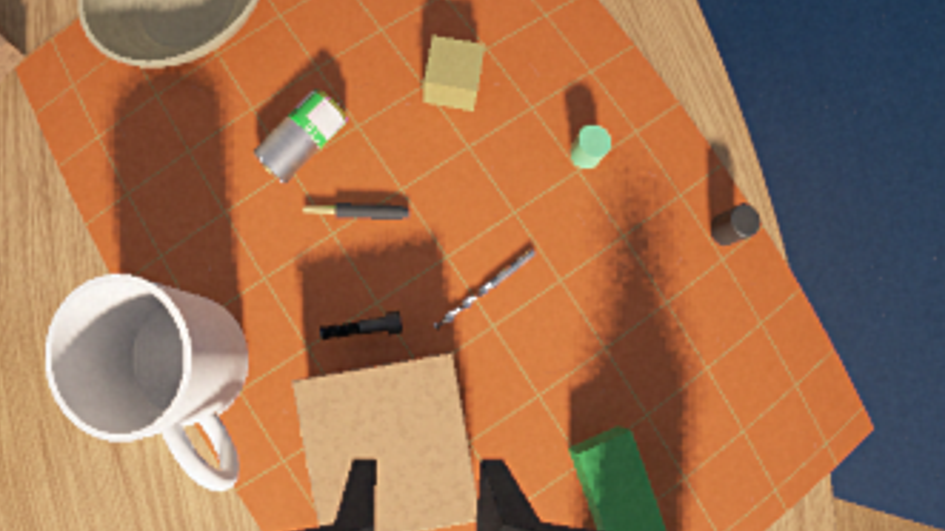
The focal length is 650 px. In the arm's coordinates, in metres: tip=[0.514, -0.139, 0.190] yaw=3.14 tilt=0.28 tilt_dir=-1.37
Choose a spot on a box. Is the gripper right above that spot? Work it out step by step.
Box: pixel (392, 432)
Where the gripper would land: (420, 415)
Offset right in the image ~ -0.013 m
Offset up in the image ~ -0.008 m
Image right, in the arm's axes = (cos(yaw), sin(yaw)) = (cos(3.14), sin(3.14)) = (-1.000, 0.002)
Image up, in the arm's axes = (-sin(yaw), cos(yaw)) = (-0.002, -1.000)
Move = offset right * image right + offset up * image up = -0.013 * (-1.000, 0.002) + (-0.008) * (-0.002, -1.000) = (0.013, 0.008) m
Target = tip + move = (0.514, -0.139) + (0.013, 0.008) = (0.527, -0.131) m
Distance to move = sqrt(0.013**2 + 0.008**2) = 0.015 m
Lined up (within 0.02 m)? 0.015 < 0.02, so yes
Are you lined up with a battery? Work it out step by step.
Battery: pixel (301, 135)
Where the gripper would land: (420, 415)
Offset right in the image ~ -0.064 m
Offset up in the image ~ 0.142 m
Image right, in the arm's axes = (cos(yaw), sin(yaw)) = (cos(3.14), sin(3.14)) = (-1.000, 0.002)
Image up, in the arm's axes = (-sin(yaw), cos(yaw)) = (-0.002, -1.000)
Move = offset right * image right + offset up * image up = -0.064 * (-1.000, 0.002) + 0.142 * (-0.002, -1.000) = (0.064, -0.142) m
Target = tip + move = (0.514, -0.139) + (0.064, -0.142) = (0.578, -0.281) m
Distance to move = sqrt(0.064**2 + (-0.142)**2) = 0.156 m
Lined up (within 0.02 m)? 0.156 >= 0.02, so no
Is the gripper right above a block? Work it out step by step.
Block: pixel (618, 486)
Where the gripper would land: (420, 415)
Offset right in the image ~ 0.103 m
Offset up in the image ~ -0.040 m
Image right, in the arm's axes = (cos(yaw), sin(yaw)) = (cos(3.14), sin(3.14)) = (-1.000, 0.002)
Image up, in the arm's axes = (-sin(yaw), cos(yaw)) = (-0.002, -1.000)
Move = offset right * image right + offset up * image up = 0.103 * (-1.000, 0.002) + (-0.040) * (-0.002, -1.000) = (-0.103, 0.040) m
Target = tip + move = (0.514, -0.139) + (-0.103, 0.040) = (0.411, -0.099) m
Distance to move = sqrt((-0.103)**2 + 0.040**2) = 0.110 m
Lined up (within 0.02 m)? 0.110 >= 0.02, so no
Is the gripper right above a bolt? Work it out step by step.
Bolt: pixel (364, 326)
Where the gripper would land: (420, 415)
Offset right in the image ~ -0.030 m
Offset up in the image ~ 0.043 m
Image right, in the arm's axes = (cos(yaw), sin(yaw)) = (cos(3.14), sin(3.14)) = (-1.000, 0.002)
Image up, in the arm's axes = (-sin(yaw), cos(yaw)) = (-0.002, -1.000)
Move = offset right * image right + offset up * image up = -0.030 * (-1.000, 0.002) + 0.043 * (-0.002, -1.000) = (0.030, -0.043) m
Target = tip + move = (0.514, -0.139) + (0.030, -0.043) = (0.544, -0.182) m
Distance to move = sqrt(0.030**2 + (-0.043)**2) = 0.052 m
Lined up (within 0.02 m)? 0.052 >= 0.02, so no
